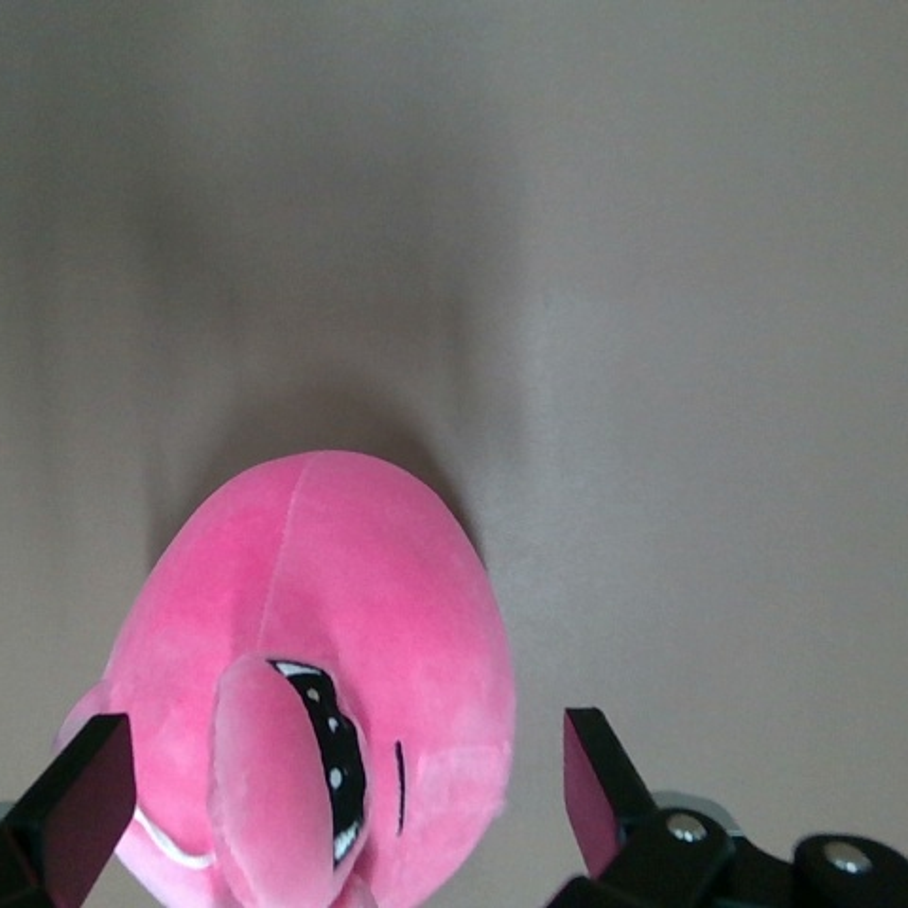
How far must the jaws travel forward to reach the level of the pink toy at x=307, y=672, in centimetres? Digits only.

3.5

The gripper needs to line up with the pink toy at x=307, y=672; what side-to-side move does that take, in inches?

0.5 left

